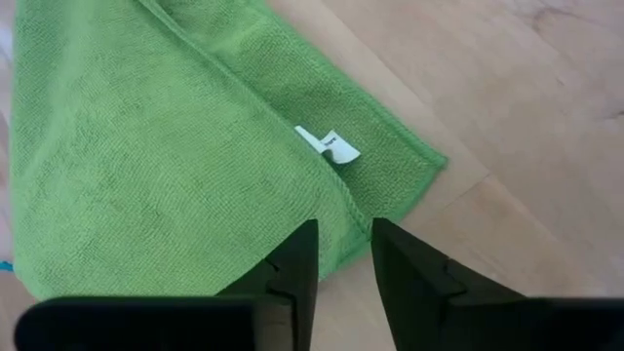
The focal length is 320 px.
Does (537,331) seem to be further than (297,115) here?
No

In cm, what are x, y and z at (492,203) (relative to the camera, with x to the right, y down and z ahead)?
(7.5, 1.1, 13.0)

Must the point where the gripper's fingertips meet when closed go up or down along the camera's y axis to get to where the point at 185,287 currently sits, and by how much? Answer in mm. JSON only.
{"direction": "down", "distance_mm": 40}

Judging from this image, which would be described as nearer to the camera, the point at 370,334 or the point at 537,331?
the point at 537,331

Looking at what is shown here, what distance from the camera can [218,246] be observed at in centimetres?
16.2

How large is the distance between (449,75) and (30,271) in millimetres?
243

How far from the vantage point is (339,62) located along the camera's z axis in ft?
0.520

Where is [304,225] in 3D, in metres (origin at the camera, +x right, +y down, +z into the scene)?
(-0.002, 0.015, 0.098)

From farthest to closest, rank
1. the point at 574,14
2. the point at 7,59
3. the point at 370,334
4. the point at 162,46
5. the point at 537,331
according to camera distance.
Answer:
1. the point at 7,59
2. the point at 162,46
3. the point at 370,334
4. the point at 574,14
5. the point at 537,331

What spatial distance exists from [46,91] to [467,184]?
9.56 inches

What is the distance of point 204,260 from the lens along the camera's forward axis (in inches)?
6.45

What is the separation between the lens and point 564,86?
0.119 meters

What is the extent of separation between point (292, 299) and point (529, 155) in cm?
11.6

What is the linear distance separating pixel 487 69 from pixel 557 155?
4.3 cm

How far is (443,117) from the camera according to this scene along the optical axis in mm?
138

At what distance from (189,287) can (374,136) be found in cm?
12.3

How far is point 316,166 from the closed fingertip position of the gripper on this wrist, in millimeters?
48

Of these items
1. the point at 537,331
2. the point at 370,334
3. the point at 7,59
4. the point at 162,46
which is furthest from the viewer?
the point at 7,59

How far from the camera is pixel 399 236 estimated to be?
0.291 ft

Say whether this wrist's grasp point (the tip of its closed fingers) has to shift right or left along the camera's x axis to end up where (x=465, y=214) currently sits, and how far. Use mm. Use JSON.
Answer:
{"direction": "right", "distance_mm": 55}

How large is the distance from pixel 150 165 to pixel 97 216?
0.139ft

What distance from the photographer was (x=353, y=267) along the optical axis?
0.157 meters

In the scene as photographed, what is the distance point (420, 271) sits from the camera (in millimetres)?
67

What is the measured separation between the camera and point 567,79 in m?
0.118

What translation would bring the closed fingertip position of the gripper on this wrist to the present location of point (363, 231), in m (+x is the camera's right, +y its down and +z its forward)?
(0.013, 0.007, 0.038)

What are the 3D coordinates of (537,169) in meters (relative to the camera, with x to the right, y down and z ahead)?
(0.089, -0.003, 0.123)

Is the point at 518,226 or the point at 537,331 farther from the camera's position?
the point at 518,226
